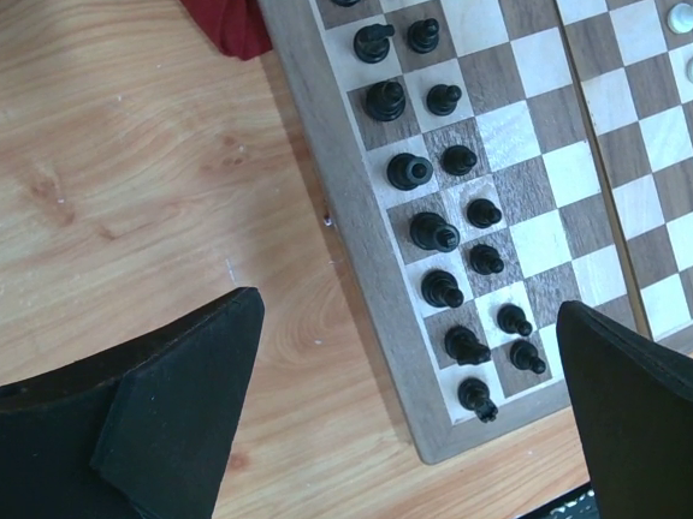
Which way should I jog the tool to line it up with the white pawn at pixel (686,13), left or right?
Right
Quick one: lateral offset from the jaws to the chessboard at pixel (608,227)?
Right by 110mm
how far ahead along the gripper direction is the chessboard at pixel (608,227)
114mm
